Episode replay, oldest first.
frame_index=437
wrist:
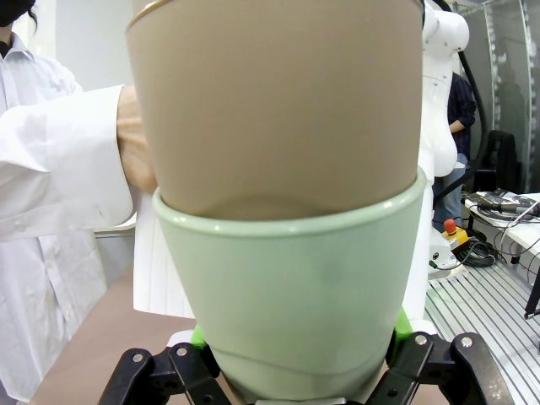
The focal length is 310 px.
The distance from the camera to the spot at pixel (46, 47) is 133.9 cm.
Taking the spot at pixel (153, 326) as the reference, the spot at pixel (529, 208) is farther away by 28.1 cm.
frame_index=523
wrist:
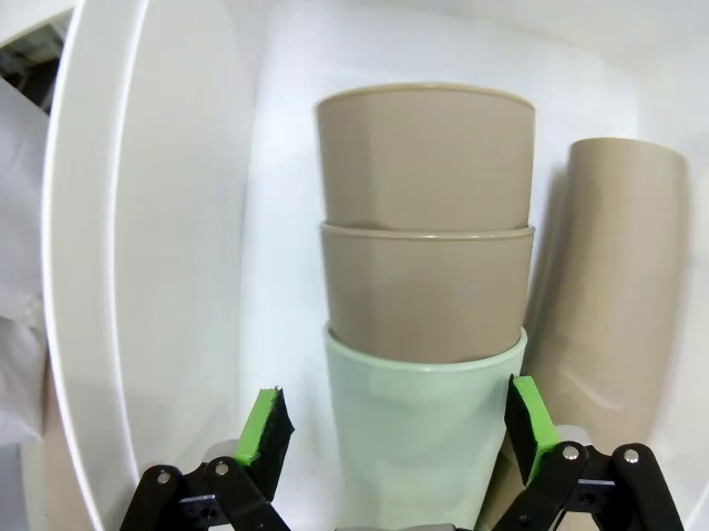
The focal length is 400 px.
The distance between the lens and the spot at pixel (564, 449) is 8.6 cm.
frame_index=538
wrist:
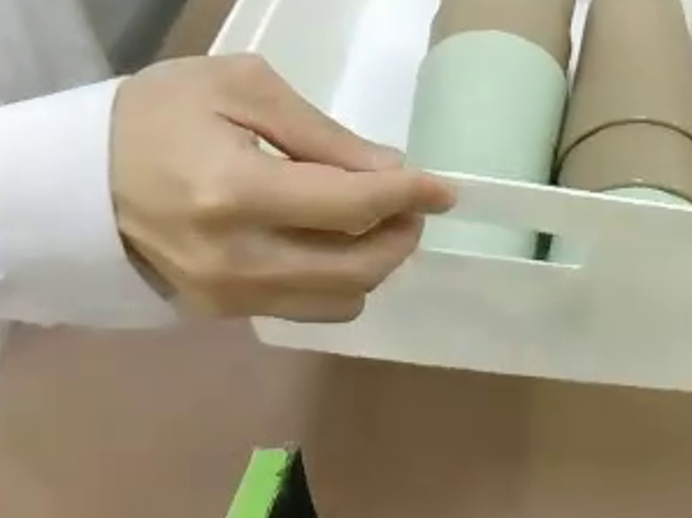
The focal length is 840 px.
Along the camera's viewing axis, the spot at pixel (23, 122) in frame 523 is 29.2 cm out.
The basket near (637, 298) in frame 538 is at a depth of 35.4 cm.
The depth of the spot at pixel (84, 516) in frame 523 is 28.2 cm.
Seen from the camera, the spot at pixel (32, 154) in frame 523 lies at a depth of 30.8 cm.
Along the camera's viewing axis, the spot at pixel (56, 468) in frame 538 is 56.8 cm out.
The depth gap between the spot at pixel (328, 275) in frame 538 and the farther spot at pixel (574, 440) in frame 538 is 24.7 cm.
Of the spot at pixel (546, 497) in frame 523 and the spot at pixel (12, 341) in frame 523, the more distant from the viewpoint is the spot at pixel (12, 341) in frame 523.
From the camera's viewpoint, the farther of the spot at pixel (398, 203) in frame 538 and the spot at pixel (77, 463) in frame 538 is the spot at pixel (77, 463) in frame 538.
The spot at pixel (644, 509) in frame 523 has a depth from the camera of 6.2 cm.
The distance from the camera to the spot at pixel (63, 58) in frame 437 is 147.2 cm.
